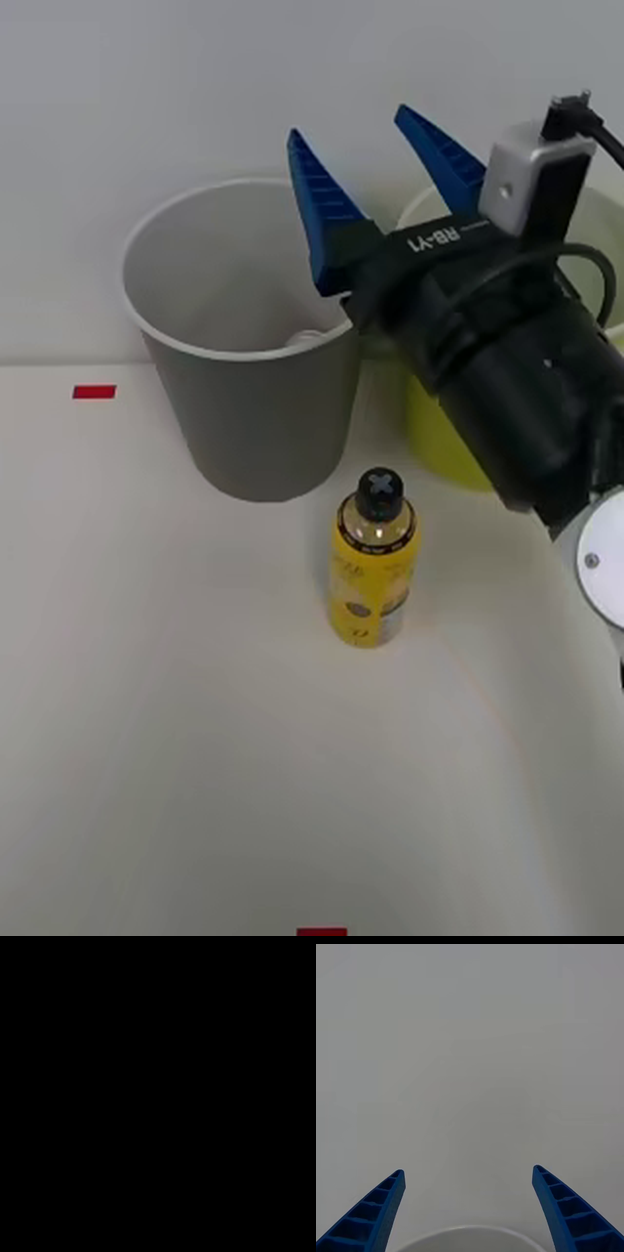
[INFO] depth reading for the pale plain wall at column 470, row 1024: 0.36 m
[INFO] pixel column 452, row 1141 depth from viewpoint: 0.37 m
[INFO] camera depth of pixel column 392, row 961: 0.38 m
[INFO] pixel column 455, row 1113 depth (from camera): 0.37 m
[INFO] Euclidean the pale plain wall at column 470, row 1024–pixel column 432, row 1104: 0.13 m
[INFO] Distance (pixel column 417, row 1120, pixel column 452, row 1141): 0.06 m
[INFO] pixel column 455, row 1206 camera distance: 0.37 m
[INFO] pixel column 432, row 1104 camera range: 0.38 m
